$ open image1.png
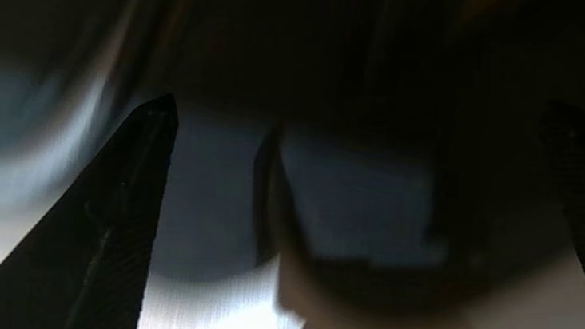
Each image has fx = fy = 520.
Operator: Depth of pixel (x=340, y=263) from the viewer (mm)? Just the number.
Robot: 195
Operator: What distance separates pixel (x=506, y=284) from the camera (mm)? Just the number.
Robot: 187
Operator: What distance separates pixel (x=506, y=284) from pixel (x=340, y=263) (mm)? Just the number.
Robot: 61
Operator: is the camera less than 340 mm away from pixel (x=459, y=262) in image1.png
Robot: yes
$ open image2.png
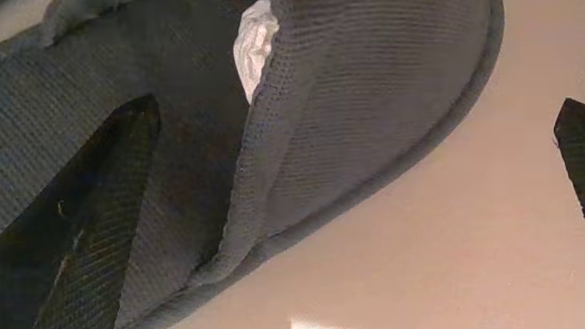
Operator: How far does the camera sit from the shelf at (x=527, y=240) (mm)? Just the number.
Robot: 231
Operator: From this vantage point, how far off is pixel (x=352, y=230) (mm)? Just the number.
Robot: 203
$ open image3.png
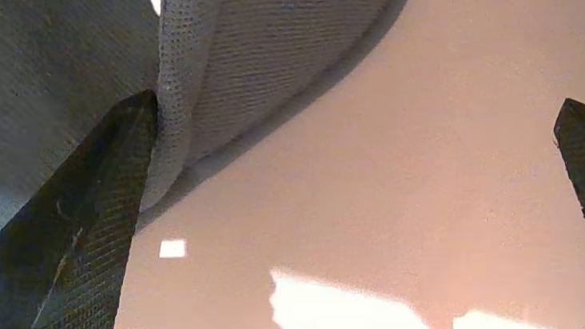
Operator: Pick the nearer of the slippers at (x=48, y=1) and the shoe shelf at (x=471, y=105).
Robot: slippers
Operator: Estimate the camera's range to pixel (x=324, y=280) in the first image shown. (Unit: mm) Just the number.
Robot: 195
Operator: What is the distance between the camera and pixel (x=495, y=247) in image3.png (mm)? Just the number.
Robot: 231
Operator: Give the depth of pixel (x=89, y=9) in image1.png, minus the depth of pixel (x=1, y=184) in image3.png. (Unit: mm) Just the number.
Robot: 41
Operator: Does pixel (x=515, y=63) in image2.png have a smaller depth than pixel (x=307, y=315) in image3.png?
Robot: no
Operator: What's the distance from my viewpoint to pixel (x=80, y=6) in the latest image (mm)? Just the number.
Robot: 171
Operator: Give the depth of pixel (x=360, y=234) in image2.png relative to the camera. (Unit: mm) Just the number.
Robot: 204
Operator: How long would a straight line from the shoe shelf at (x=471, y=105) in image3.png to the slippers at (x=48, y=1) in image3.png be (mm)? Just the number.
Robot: 180
